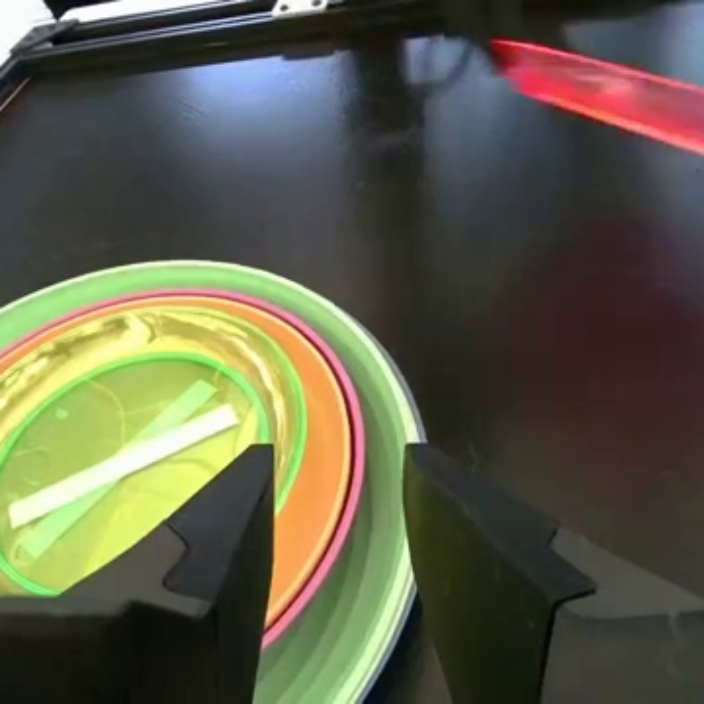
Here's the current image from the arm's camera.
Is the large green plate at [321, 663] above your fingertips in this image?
no

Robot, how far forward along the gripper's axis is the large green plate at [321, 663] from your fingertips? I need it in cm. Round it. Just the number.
5

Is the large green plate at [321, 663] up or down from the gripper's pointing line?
down

